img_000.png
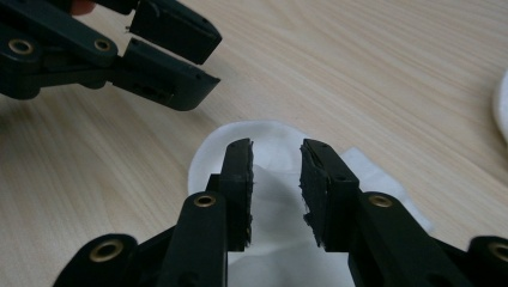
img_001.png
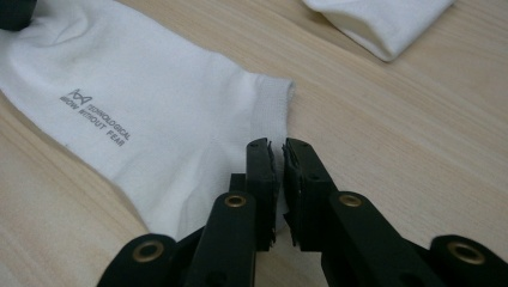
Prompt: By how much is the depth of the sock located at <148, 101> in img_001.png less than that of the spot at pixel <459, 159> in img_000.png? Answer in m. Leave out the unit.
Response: 0.030

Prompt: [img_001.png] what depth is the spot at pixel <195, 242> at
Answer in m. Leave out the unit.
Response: 0.064

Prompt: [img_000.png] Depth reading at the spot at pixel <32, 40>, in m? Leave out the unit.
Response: 0.083

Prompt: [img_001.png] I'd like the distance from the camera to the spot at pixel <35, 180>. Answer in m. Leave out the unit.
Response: 0.113

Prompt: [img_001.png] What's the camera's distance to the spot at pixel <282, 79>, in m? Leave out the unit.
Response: 0.130

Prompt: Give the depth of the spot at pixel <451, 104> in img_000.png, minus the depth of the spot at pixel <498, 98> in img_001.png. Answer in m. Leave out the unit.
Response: 0.024

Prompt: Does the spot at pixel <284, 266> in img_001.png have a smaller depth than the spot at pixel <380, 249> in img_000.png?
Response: no

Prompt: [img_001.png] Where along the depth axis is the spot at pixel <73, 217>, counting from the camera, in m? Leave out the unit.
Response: 0.107

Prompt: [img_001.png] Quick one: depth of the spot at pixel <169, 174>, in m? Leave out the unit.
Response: 0.096

